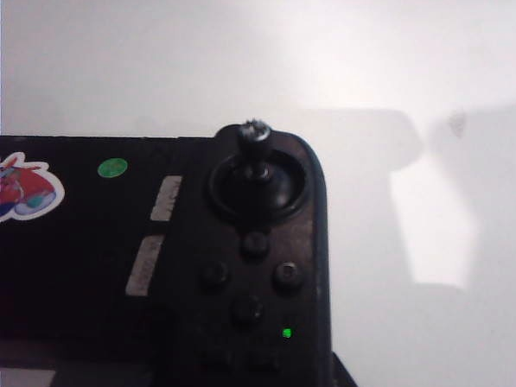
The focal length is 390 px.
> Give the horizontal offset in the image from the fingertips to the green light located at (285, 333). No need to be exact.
0.01 m right
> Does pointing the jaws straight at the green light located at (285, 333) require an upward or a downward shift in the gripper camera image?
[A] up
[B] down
A
